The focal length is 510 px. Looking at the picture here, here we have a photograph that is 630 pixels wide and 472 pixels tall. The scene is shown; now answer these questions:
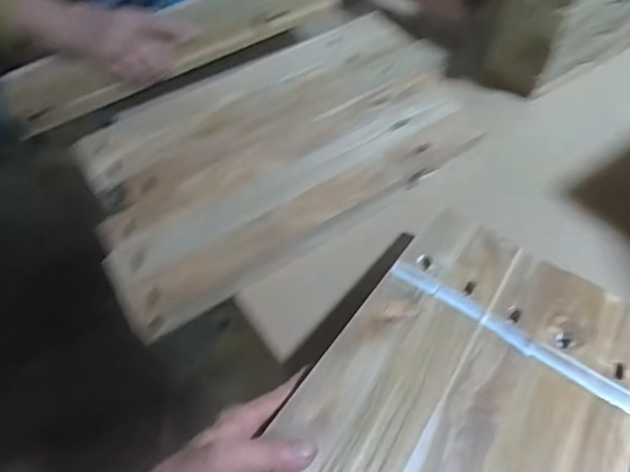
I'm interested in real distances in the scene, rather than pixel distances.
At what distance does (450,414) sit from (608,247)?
1.120 feet

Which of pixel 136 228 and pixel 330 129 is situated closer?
pixel 136 228

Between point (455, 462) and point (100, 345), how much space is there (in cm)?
145.7

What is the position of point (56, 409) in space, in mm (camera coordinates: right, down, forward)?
(-765, 514, 1493)

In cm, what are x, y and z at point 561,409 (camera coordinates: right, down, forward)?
(18.9, 13.4, 38.9)

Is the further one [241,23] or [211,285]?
[241,23]

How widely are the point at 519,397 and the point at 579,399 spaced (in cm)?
5.0

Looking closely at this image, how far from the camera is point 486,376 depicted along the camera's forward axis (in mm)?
400

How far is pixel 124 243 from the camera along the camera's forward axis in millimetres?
533

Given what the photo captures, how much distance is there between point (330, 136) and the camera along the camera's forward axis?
0.605 meters

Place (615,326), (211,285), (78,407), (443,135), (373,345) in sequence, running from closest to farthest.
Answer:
1. (373,345)
2. (615,326)
3. (211,285)
4. (443,135)
5. (78,407)

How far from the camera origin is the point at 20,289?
4.809ft

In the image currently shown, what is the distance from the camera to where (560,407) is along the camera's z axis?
1.281ft

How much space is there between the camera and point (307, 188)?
1.885 ft

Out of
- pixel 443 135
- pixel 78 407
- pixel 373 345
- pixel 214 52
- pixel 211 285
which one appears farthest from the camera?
pixel 78 407

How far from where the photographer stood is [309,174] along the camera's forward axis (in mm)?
581

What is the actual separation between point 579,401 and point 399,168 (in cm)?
30.1

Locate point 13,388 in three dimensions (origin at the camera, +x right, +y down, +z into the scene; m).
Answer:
(-0.863, 0.437, 1.448)

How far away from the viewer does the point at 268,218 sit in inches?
21.98

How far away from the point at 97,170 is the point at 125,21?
17.8cm

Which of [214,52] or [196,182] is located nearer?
[196,182]

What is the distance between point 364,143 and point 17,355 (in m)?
1.334

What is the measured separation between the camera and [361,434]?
356mm
